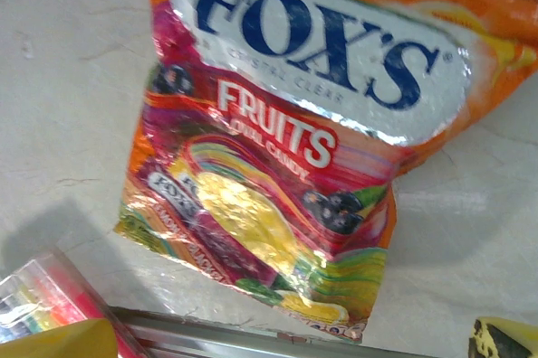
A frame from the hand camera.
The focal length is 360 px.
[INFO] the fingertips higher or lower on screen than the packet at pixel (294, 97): lower
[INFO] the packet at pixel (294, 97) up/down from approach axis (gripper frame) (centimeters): up: 5.5
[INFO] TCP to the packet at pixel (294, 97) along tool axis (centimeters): 3.7
